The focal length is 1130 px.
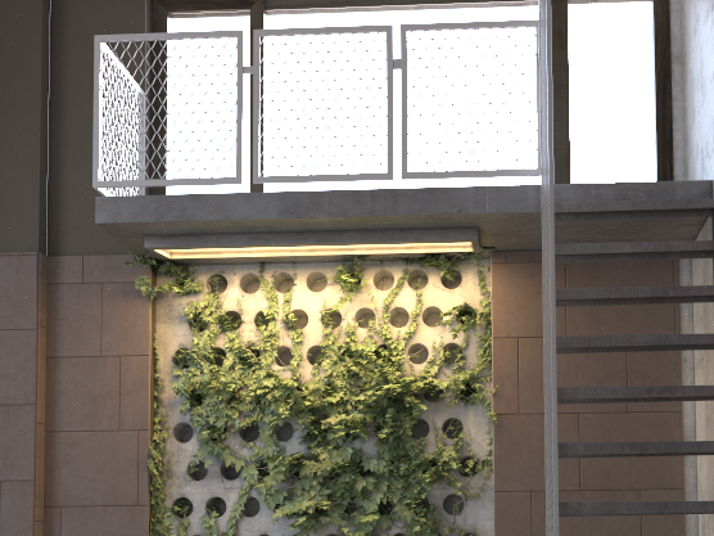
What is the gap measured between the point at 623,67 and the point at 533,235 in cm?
154

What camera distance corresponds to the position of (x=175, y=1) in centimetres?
845

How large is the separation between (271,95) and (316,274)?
1.28m

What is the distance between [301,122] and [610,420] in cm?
297

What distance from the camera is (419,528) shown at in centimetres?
709

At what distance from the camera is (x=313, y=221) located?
695cm

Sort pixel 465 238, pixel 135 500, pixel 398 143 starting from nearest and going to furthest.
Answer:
pixel 465 238, pixel 135 500, pixel 398 143

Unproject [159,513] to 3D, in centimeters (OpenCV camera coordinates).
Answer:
(-133, 164, 755)

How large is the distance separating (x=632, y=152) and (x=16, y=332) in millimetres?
4294

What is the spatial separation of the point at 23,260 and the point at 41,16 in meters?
1.68

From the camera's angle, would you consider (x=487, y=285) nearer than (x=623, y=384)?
No

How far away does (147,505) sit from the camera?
294 inches

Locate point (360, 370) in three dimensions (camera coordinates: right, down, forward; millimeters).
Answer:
(19, 684, 7590)

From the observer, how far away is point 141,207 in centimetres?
703

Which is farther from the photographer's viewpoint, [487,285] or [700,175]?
[487,285]

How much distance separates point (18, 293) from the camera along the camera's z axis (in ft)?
25.6

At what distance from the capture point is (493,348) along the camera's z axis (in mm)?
7342

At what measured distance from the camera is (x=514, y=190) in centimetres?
674

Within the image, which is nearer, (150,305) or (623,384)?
(623,384)

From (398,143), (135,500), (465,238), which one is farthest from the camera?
(398,143)

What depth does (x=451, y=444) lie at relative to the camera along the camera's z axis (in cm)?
741

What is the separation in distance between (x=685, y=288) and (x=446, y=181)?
238 cm

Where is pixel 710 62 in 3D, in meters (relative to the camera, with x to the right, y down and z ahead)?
(2.07, -1.19, 6.74)
